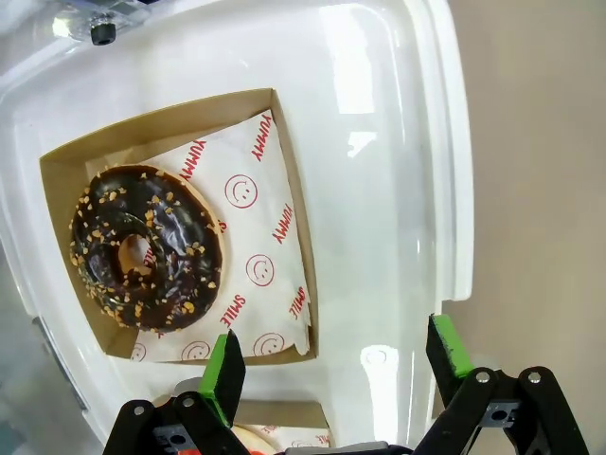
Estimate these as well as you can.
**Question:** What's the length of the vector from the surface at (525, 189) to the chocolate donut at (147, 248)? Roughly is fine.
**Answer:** 23 cm

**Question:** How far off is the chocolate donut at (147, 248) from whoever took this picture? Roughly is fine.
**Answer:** 18 cm

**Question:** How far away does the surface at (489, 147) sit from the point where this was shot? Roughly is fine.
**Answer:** 17 cm

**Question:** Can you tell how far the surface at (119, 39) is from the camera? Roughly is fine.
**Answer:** 15 cm

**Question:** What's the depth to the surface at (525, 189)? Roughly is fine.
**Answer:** 18 cm

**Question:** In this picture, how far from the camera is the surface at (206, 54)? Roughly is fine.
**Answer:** 15 cm

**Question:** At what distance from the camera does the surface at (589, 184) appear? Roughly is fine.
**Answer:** 18 cm

